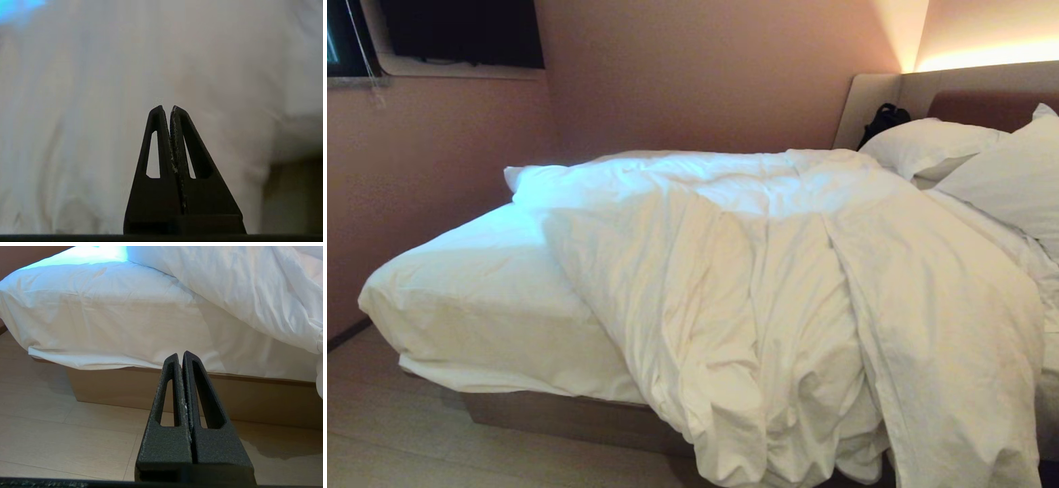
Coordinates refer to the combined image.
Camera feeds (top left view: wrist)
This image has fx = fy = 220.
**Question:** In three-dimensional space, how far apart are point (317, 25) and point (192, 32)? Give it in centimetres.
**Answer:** ~18.1 centimeters

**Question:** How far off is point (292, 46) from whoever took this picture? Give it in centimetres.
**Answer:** ~31.9 centimeters

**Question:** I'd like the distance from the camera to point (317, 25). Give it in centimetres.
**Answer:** ~30.8 centimeters

